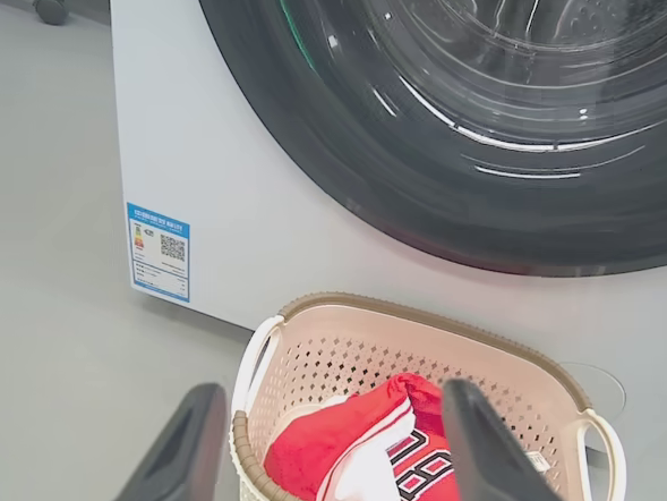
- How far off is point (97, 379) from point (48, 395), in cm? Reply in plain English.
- That's roughly 4.6 cm.
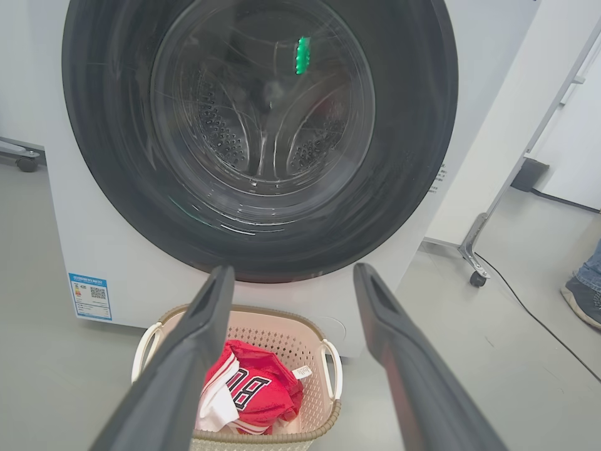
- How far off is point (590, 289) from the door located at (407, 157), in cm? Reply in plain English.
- That's roughly 144.2 cm.
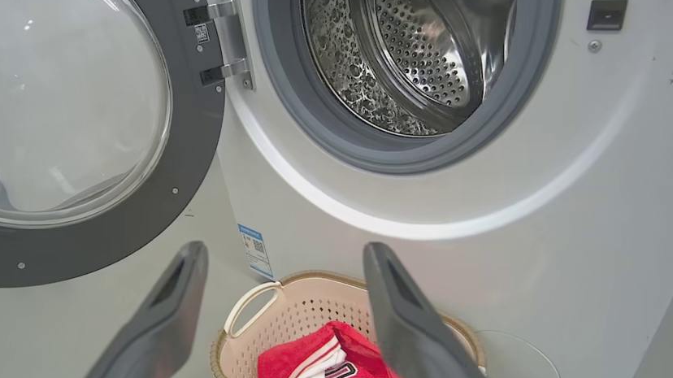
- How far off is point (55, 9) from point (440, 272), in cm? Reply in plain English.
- That's roughly 50.5 cm.
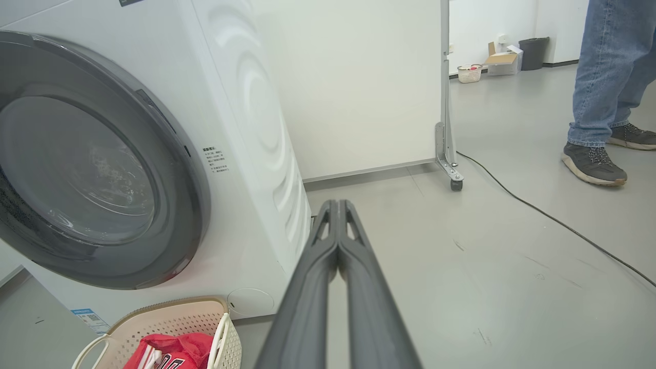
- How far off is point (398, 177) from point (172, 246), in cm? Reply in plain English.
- That's roughly 98.7 cm.
